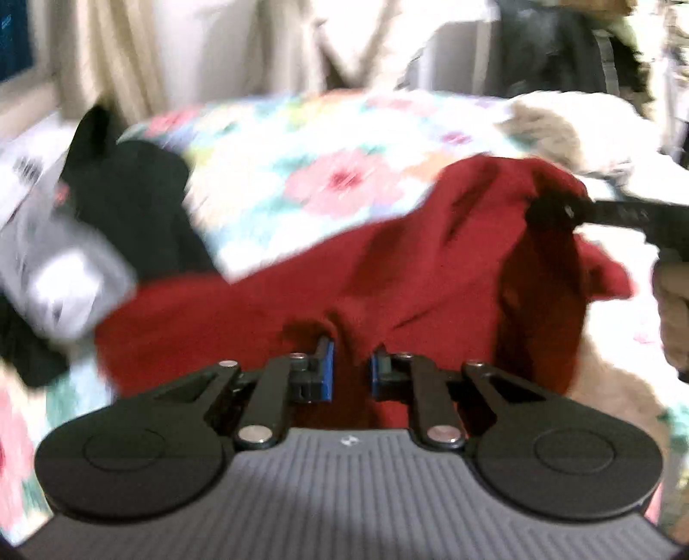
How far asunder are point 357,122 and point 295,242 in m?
0.350

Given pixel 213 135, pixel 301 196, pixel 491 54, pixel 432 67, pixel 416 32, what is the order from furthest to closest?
pixel 432 67, pixel 491 54, pixel 416 32, pixel 213 135, pixel 301 196

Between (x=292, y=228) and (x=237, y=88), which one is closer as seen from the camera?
(x=292, y=228)

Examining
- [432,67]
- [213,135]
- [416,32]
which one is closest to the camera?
[213,135]

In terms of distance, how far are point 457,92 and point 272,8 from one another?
0.894 meters

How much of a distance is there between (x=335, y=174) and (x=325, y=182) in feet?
0.077

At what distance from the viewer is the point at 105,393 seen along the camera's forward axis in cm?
19.9

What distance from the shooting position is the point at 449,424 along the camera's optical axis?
62 millimetres

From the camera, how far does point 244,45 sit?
1090 mm

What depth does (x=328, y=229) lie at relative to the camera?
34.0 cm

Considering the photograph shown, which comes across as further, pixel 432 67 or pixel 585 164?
pixel 432 67

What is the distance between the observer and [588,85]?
2.753ft

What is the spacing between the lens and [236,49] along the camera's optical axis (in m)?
1.101

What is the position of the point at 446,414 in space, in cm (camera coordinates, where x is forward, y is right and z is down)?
(6.6, 2.3, 3.4)

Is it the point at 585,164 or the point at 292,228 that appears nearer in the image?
the point at 292,228

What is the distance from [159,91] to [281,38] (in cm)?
62.8

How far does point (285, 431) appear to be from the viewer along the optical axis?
0.205 ft

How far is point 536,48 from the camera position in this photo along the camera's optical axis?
821 mm

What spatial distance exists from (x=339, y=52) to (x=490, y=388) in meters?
1.060

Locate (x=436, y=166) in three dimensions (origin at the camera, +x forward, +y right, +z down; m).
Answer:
(0.435, 0.129, -0.148)

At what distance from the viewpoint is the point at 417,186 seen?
397mm

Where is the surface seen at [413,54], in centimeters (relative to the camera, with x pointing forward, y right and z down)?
(80.6, 20.1, -65.0)

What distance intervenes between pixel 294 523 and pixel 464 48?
1570 millimetres
